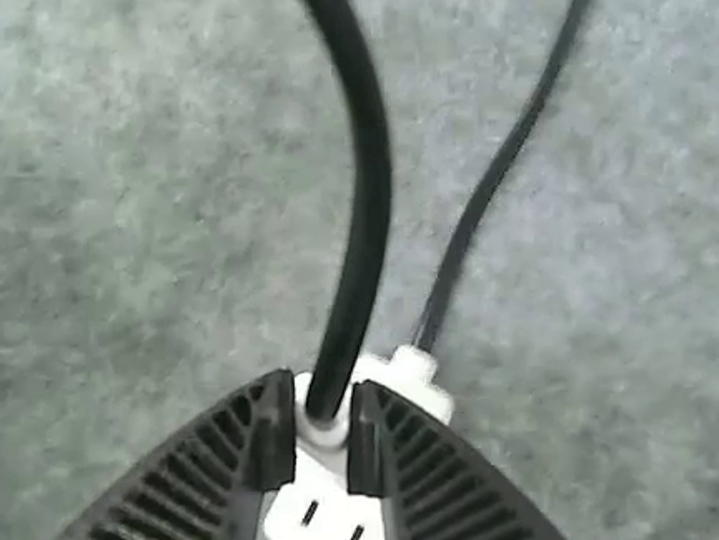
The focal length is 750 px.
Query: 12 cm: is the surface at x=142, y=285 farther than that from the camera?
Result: Yes
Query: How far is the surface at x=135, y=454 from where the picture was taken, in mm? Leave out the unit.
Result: 209
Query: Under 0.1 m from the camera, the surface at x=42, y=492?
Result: No
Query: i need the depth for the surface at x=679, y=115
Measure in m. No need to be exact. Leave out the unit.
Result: 0.22
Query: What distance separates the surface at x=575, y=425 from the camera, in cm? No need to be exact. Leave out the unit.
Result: 21
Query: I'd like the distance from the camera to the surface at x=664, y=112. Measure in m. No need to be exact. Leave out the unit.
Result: 0.22
